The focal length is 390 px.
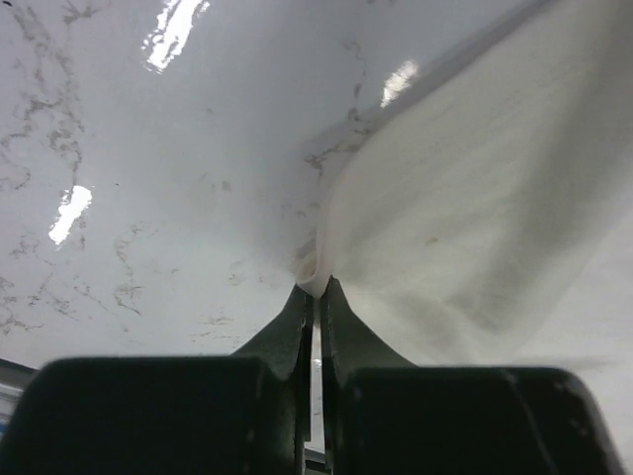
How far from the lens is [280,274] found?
0.507 ft

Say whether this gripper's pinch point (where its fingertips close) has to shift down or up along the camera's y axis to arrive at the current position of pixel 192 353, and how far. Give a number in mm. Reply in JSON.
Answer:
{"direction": "down", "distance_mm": 39}

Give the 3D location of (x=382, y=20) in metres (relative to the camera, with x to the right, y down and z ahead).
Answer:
(0.014, -0.053, 0.093)

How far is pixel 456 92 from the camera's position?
105 mm

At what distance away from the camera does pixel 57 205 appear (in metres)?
0.129

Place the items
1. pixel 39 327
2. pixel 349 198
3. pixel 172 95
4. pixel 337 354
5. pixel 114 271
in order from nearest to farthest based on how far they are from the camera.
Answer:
pixel 337 354
pixel 172 95
pixel 349 198
pixel 114 271
pixel 39 327

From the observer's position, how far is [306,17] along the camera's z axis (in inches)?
3.62

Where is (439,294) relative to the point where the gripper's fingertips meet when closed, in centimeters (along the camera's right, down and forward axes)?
(5.1, 0.5, 1.5)

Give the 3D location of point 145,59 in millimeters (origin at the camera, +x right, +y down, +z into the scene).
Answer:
(-45, -46, 98)

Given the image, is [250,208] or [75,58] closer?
[75,58]

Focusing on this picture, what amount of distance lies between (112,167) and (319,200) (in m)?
0.066

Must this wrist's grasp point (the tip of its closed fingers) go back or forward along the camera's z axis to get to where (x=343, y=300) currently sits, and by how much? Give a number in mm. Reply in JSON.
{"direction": "back", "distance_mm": 31}

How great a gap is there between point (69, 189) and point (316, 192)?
80 mm

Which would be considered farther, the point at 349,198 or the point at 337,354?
the point at 349,198

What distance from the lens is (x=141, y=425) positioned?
0.100ft

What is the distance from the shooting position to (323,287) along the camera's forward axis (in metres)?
0.133

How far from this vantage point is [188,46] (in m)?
0.096

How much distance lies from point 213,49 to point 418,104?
0.184ft

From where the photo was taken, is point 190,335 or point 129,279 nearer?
point 129,279

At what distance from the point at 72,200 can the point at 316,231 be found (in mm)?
82

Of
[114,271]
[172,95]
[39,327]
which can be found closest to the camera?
[172,95]

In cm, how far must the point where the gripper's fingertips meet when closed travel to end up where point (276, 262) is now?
1.9

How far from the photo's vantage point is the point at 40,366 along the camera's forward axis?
0.203 meters

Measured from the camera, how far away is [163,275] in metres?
0.154

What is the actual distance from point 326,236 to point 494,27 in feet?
0.263

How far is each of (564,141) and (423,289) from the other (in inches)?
2.95

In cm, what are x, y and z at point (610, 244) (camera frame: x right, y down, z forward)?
(11.0, 0.2, 14.5)
